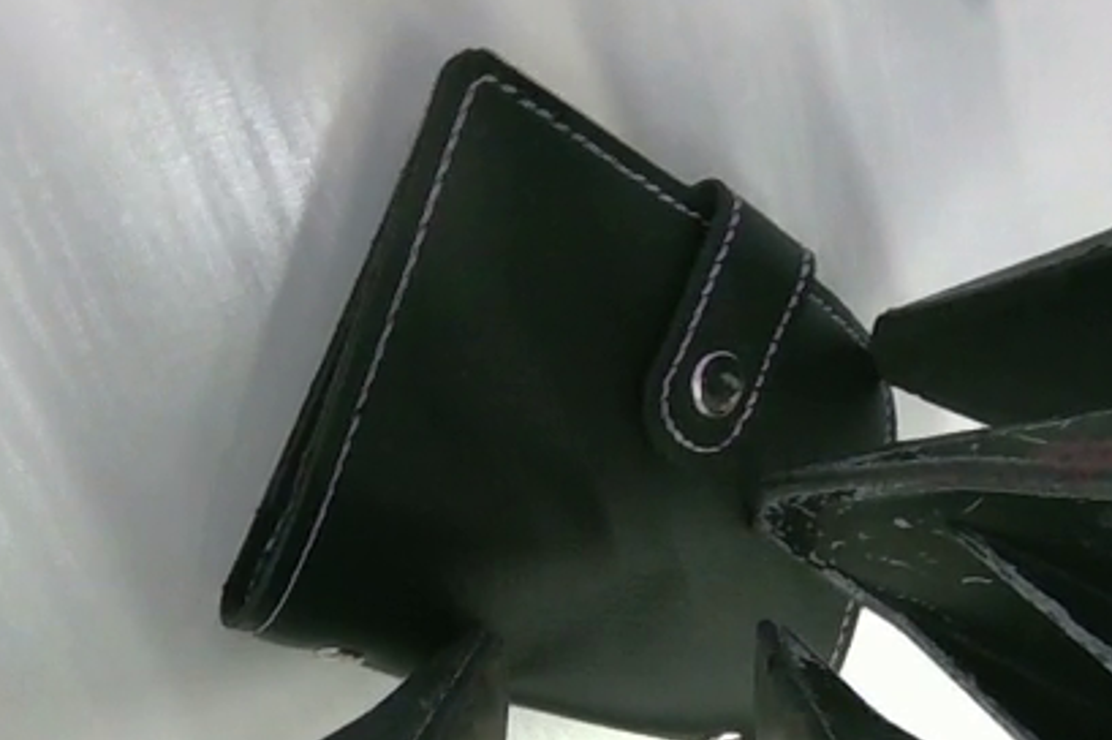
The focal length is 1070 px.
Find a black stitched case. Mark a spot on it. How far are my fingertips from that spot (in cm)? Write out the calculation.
Where the fingertips would meet: pixel (624, 656), depth ≈ 14.9 cm
Black stitched case: pixel (583, 346), depth ≈ 14.7 cm
Ahead = object depth − fingertip depth = 14.7 − 14.9 = -0.2 cm
Right of the fingertips ≈ -0.6 cm
Down from the fingertips ≈ -4.3 cm
Distance = √(ahead² + right² + down²) = √((-0.2)² + (-0.6)² + (-4.3)²) = 4.3 cm
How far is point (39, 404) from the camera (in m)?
0.121
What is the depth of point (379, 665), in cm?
14.6
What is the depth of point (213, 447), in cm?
13.4
